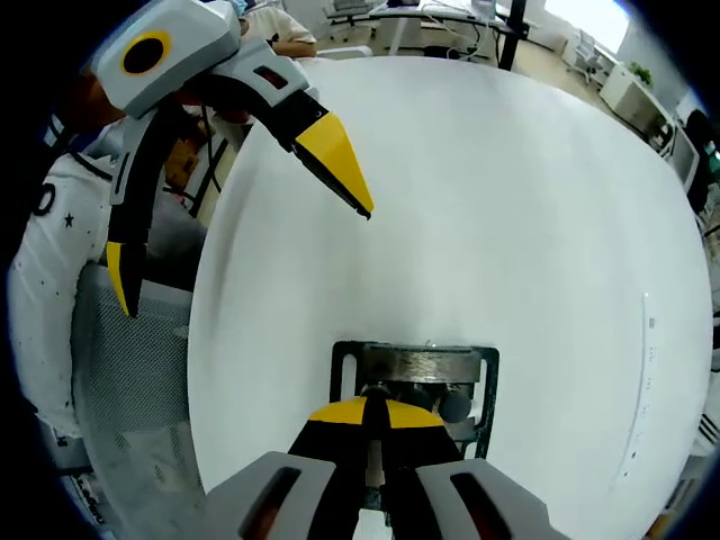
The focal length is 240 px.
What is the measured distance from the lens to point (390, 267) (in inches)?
8.06

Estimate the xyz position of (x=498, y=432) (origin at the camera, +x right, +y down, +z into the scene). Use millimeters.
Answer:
(113, 130, 160)

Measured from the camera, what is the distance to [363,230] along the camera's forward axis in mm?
215

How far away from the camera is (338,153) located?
88 mm

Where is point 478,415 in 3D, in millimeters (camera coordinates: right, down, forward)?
(91, 110, 165)

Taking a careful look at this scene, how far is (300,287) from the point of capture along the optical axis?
0.690 ft

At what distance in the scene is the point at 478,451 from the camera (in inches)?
6.13

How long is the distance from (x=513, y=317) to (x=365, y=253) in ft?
0.474

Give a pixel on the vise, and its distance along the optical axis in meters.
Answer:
(415, 362), 0.143 meters

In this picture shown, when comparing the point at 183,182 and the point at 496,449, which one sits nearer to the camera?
the point at 496,449

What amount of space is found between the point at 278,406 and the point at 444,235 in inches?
8.61

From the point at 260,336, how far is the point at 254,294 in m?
0.042

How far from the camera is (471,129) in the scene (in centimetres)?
23.2

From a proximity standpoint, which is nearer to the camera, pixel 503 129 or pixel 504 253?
pixel 504 253

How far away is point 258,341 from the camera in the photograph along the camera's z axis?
0.204 m

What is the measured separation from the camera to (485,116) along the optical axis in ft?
0.778

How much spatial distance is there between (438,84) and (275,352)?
424 millimetres

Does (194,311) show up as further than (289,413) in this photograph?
Yes
